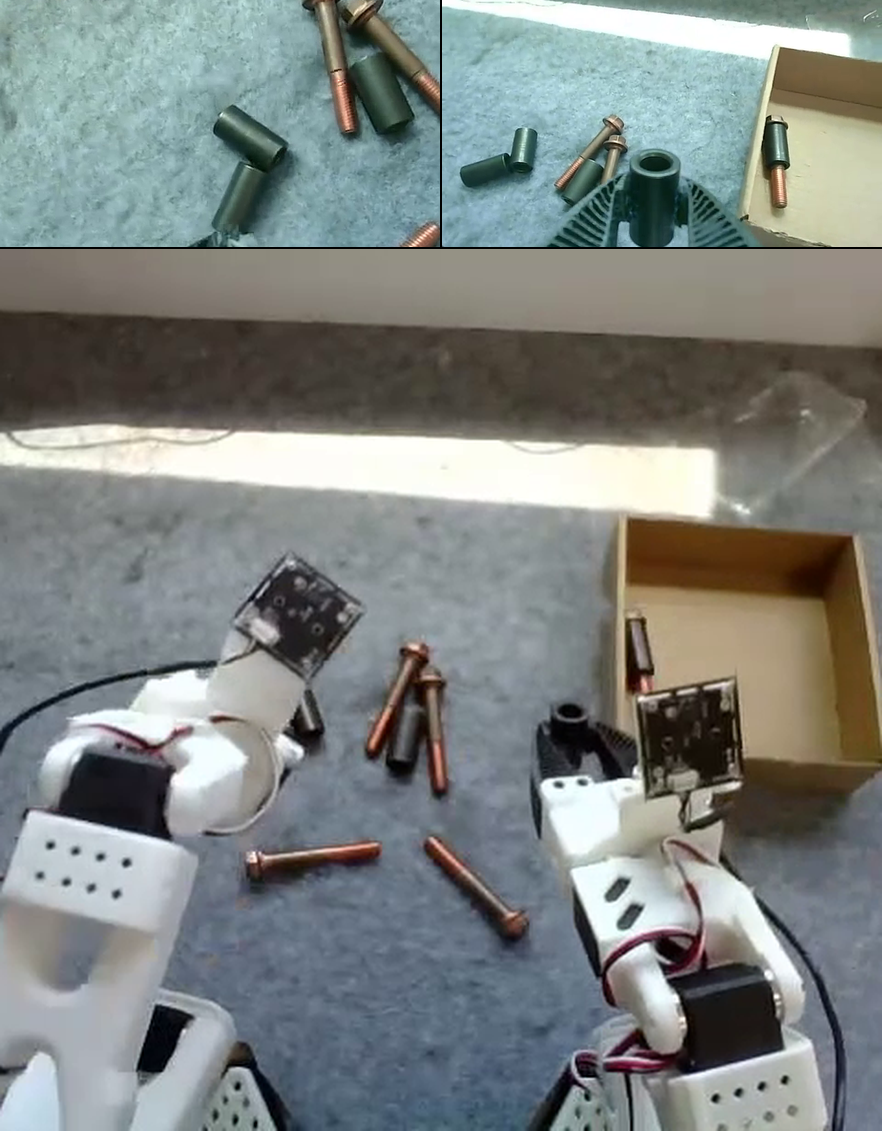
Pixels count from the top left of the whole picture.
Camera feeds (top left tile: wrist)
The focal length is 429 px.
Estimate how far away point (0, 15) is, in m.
0.27
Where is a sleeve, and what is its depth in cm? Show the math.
Position in the image: (244, 196)
Opposite edges: (225, 193), (254, 206)
Size in pixels = √((254 - 225)² + (206 - 193)²) = 32 px
True size ≈ 1.5 cm
Depth = focal length × true size / size in pixels = 429 × 1.5 / 32 = 20.1 cm
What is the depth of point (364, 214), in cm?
20.1
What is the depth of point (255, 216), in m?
0.21
